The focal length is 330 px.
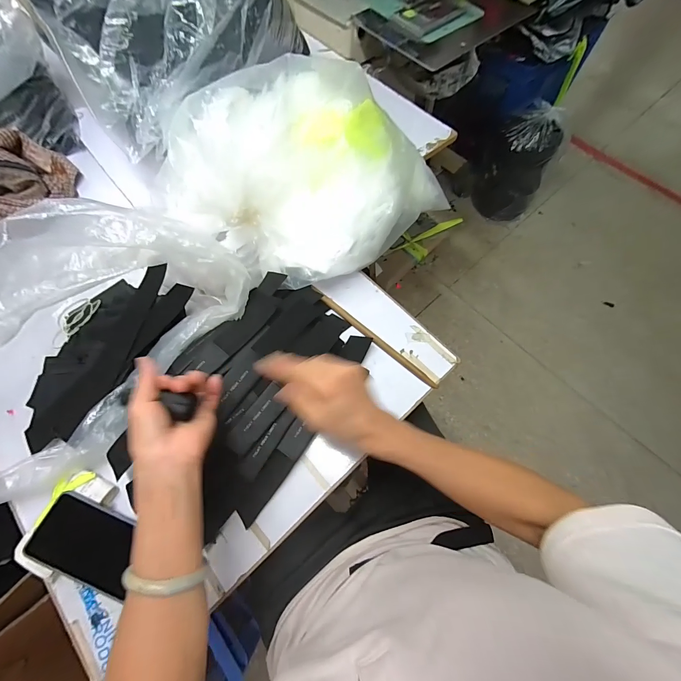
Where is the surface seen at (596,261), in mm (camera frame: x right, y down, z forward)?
(1085, -337, 1391)

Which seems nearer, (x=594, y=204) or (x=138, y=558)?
(x=138, y=558)

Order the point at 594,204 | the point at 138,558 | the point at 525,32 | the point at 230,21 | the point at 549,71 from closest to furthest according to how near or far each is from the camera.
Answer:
1. the point at 138,558
2. the point at 230,21
3. the point at 525,32
4. the point at 549,71
5. the point at 594,204

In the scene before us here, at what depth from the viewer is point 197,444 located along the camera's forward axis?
1.063 feet

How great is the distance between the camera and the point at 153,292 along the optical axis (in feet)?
1.748

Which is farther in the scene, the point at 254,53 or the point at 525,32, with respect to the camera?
the point at 525,32

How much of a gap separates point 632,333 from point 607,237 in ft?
1.406

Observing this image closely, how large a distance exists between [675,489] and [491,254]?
3.598 ft

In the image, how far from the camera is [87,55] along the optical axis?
0.523 m

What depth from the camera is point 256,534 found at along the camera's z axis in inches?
16.88

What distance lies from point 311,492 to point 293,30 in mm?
902

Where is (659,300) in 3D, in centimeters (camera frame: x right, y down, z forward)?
(123.5, -15.5, 126.8)

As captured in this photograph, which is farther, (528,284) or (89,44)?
(528,284)

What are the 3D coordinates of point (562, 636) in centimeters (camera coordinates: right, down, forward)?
(11.6, 15.5, 17.2)

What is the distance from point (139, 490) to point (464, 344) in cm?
118.0

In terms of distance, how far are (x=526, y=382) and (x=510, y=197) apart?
2.645 ft

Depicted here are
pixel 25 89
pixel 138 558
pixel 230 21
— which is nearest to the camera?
pixel 138 558

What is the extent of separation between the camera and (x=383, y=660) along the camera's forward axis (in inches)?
7.92

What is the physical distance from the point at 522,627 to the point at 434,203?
641 mm

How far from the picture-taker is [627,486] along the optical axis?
3.715ft

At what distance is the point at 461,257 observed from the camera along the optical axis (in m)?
1.523

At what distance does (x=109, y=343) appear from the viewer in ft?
1.643

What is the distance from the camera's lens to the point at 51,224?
41.2 cm
